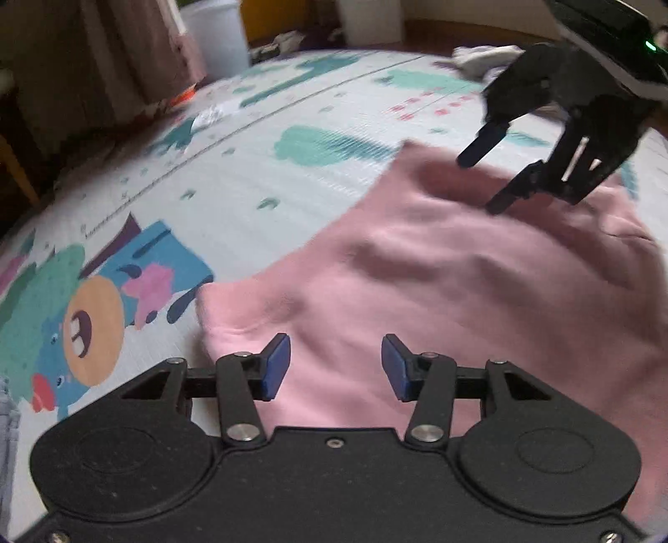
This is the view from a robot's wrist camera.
farther from camera (the pink garment @ (459, 293) vs point (442, 384))	the pink garment @ (459, 293)
farther object (point (498, 37) | point (298, 156))	point (498, 37)
point (210, 26) depth	84 cm
d_depth(point (234, 204), point (530, 249))	13 cm
the pink garment @ (459, 293) to point (234, 204) straight line	27 cm
direct distance point (498, 37)–point (298, 156)	141 cm
